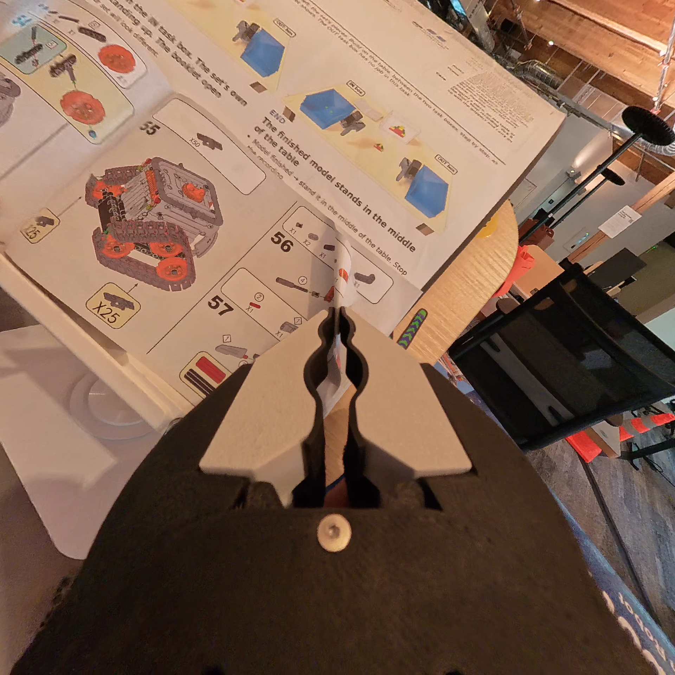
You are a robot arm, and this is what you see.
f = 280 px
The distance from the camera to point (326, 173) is 16.4 centimetres.
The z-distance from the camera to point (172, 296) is 14.5 centimetres.
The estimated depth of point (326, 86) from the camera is 17.4 centimetres.
